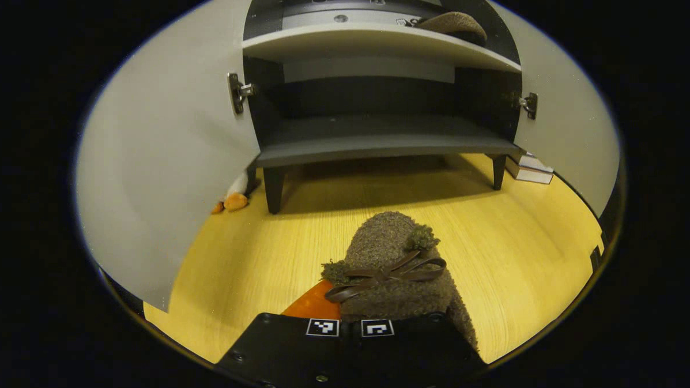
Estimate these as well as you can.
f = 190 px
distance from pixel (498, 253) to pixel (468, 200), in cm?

12 cm

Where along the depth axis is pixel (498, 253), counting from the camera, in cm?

17 cm

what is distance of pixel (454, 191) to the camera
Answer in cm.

28 cm

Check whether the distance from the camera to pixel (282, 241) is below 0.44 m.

Yes

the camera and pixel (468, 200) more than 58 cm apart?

No

